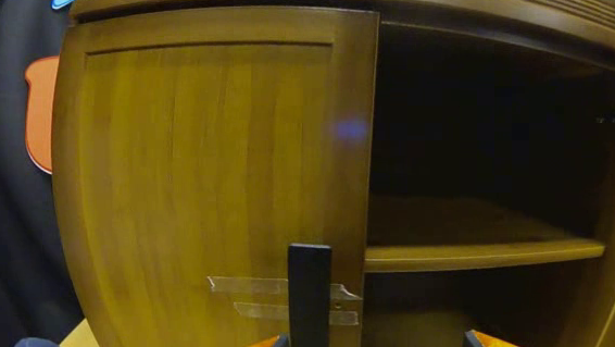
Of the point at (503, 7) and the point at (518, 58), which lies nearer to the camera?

point at (503, 7)

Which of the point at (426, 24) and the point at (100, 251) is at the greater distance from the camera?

point at (100, 251)

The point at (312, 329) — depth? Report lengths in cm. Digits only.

24.9

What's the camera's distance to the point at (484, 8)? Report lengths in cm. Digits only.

21.8

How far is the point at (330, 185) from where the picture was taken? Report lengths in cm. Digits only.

25.7

